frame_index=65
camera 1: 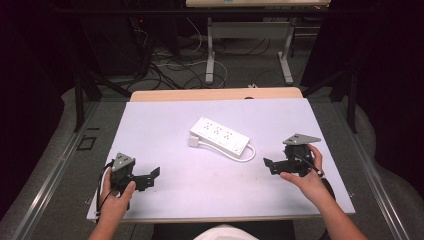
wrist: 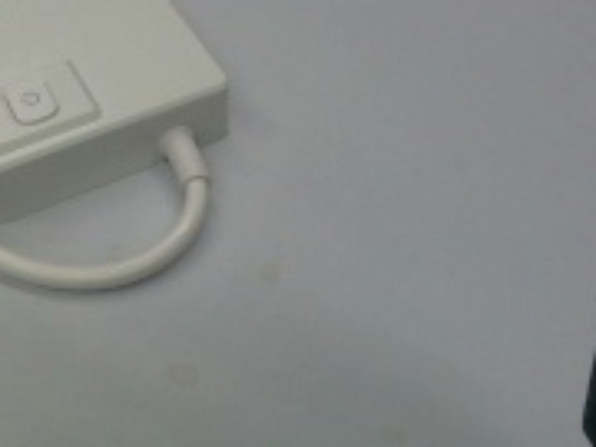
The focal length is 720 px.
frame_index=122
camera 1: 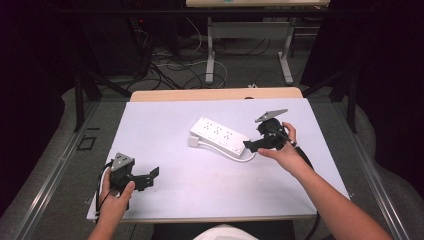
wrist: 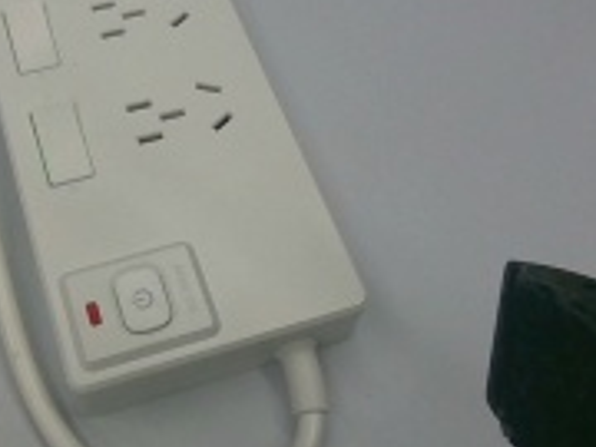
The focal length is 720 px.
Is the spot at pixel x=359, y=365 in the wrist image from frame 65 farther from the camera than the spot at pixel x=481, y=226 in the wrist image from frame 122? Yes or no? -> no
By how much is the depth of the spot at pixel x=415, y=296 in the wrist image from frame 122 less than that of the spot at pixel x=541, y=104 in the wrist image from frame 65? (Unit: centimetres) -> 4.4 centimeters
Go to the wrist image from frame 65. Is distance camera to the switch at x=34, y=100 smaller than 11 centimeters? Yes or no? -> no
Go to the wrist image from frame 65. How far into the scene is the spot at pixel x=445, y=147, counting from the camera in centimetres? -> 26.0 centimeters
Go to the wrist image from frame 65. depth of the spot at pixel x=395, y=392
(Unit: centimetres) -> 20.4 centimeters
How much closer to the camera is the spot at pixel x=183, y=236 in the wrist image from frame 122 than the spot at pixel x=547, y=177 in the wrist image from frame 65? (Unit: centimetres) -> 5.5 centimeters
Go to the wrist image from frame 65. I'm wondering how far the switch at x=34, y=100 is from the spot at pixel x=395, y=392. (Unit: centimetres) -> 13.6 centimeters
